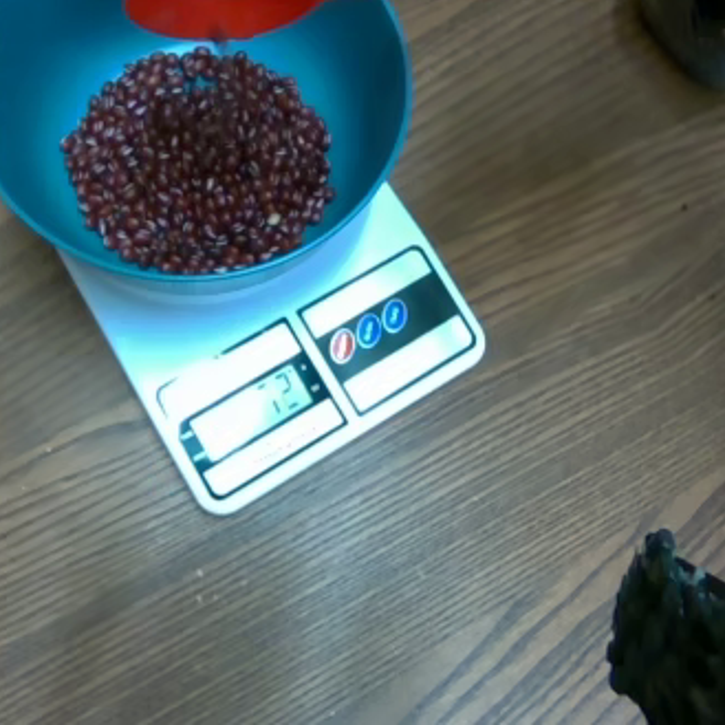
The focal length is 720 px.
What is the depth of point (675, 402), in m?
0.348
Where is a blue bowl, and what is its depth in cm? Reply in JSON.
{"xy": [56, 38], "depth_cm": 30.5}
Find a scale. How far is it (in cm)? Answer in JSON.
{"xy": [276, 364], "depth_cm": 32.2}
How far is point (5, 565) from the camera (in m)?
0.309
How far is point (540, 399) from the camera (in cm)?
34.4
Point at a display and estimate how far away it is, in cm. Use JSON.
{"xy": [256, 408], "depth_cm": 31.7}
